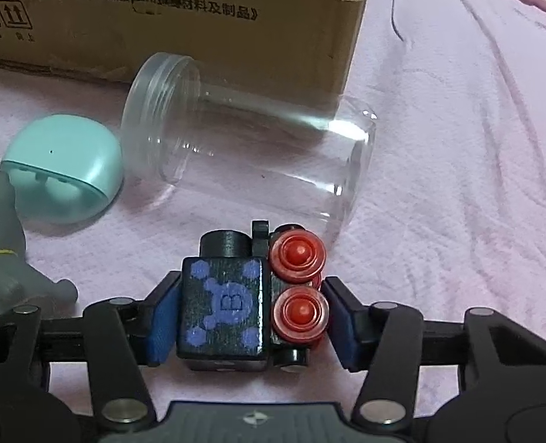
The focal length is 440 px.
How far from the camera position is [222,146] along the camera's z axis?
17.6 centimetres

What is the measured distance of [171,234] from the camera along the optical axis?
6.97 inches

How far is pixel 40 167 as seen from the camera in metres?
0.162

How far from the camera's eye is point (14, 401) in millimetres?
54

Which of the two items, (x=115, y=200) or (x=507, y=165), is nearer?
(x=115, y=200)

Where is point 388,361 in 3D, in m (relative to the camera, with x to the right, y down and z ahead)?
(0.021, 0.026, 0.075)

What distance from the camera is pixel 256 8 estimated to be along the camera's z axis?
14.5 centimetres

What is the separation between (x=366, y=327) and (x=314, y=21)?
10.6cm

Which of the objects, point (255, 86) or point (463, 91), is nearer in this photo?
point (255, 86)

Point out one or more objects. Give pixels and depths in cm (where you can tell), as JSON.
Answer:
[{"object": "clear jar", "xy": [245, 146]}, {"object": "mint case", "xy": [64, 180], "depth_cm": 16.3}, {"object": "cardboard box", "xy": [152, 14], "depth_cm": 15.8}]

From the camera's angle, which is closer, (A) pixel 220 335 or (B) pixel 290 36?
(A) pixel 220 335

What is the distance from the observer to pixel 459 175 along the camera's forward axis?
7.80 inches

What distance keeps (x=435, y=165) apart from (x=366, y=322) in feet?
0.395

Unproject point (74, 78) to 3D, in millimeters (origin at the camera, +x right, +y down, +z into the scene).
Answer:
(-107, -76, 209)

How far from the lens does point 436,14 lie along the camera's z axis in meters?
0.256

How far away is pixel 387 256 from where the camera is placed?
0.587 feet

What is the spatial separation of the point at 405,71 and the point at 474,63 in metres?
0.052

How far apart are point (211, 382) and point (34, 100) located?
17.0cm
